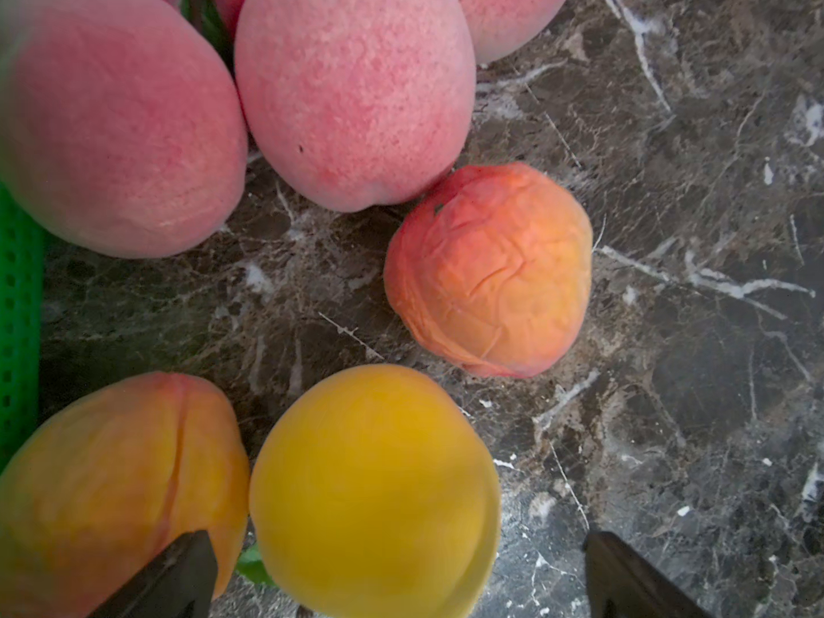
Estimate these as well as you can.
Prompt: Is it wrong to say that the yellow peach at pixel (374, 465) sits left of the orange peach at pixel (106, 494) from the camera's point of view?
Response: yes

Prompt: If the yellow peach at pixel (374, 465) were exchanged with the orange peach at pixel (106, 494), would the yellow peach at pixel (374, 465) have to travel rightward in the camera's view?
Response: no

